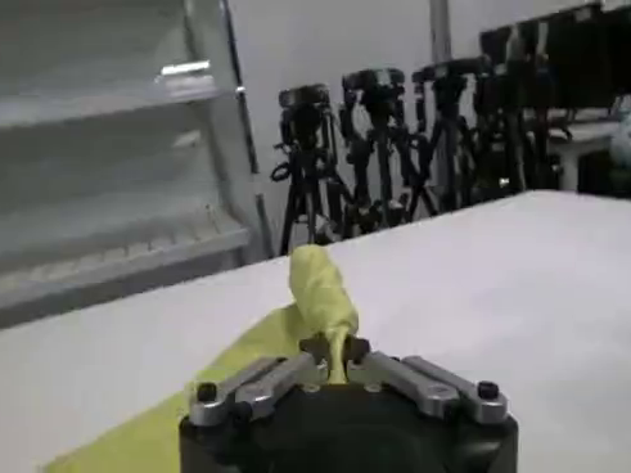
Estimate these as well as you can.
Which is farther out, the spot at (x=369, y=127) or the spot at (x=351, y=23)?

The spot at (x=351, y=23), by depth.

Camera-to-spot at (x=390, y=44) range?

It's about 5.5 feet away.

How far off is the spot at (x=359, y=77) from whoever took this picture?

It's about 4.2 feet away.

